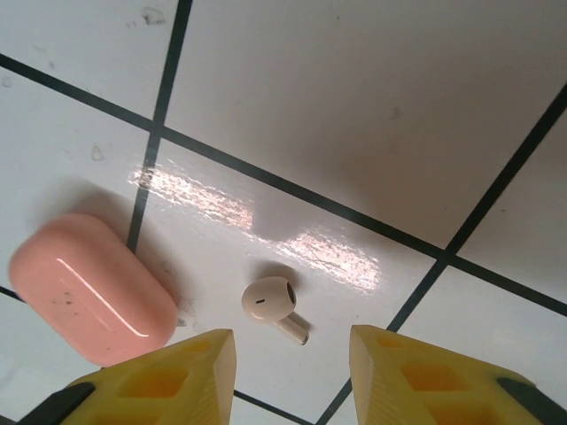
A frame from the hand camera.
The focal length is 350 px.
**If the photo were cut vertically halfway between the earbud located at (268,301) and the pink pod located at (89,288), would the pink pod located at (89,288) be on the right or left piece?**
left

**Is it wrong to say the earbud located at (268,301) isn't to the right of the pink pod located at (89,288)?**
yes

